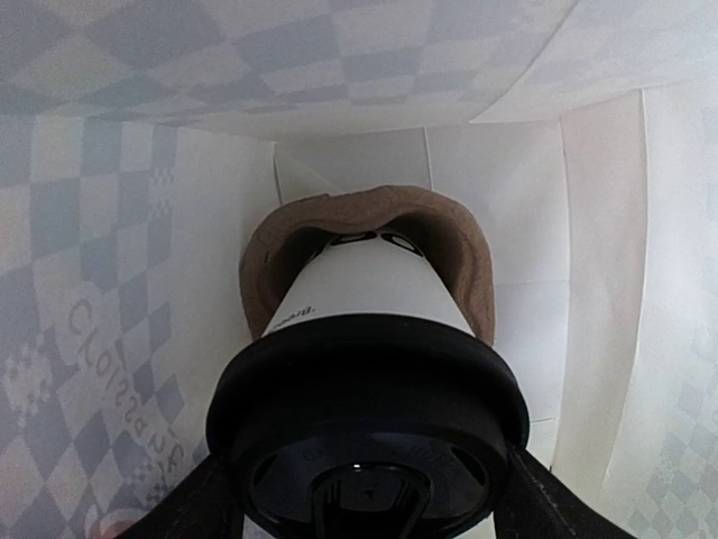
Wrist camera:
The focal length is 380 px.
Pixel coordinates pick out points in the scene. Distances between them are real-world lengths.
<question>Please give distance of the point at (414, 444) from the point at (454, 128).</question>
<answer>0.152 meters</answer>
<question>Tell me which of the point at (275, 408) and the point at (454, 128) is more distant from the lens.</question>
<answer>the point at (454, 128)</answer>
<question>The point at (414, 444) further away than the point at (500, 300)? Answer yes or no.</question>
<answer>no</answer>
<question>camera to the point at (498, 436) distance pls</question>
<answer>0.075 meters</answer>
